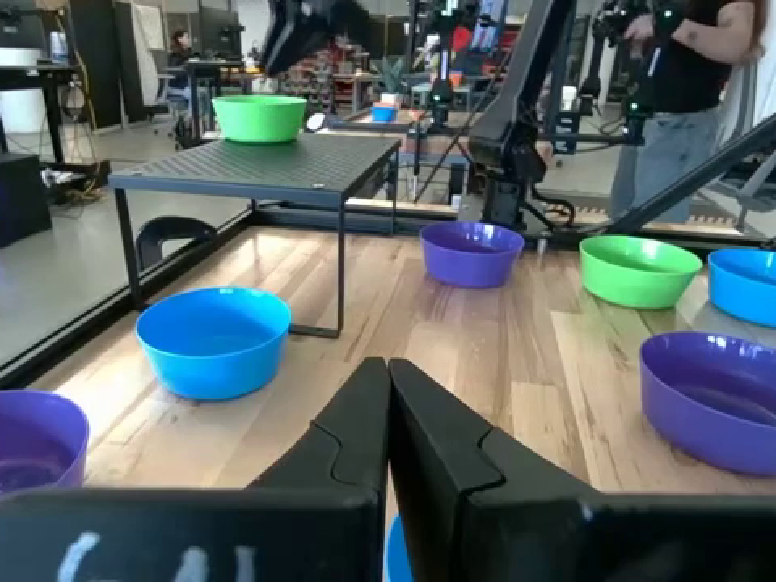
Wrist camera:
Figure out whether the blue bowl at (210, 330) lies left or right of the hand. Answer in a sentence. The blue bowl at (210, 330) is positioned to the gripper's left.
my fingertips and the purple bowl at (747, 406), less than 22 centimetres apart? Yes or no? No
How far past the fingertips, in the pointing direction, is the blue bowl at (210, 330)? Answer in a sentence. Along where the gripper points, the separation between its tips and the blue bowl at (210, 330) is 32.5 centimetres.
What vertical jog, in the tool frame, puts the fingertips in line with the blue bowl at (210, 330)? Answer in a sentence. The up/down move of the end effector in its own frame that lines it up with the blue bowl at (210, 330) is 13.0 centimetres down.
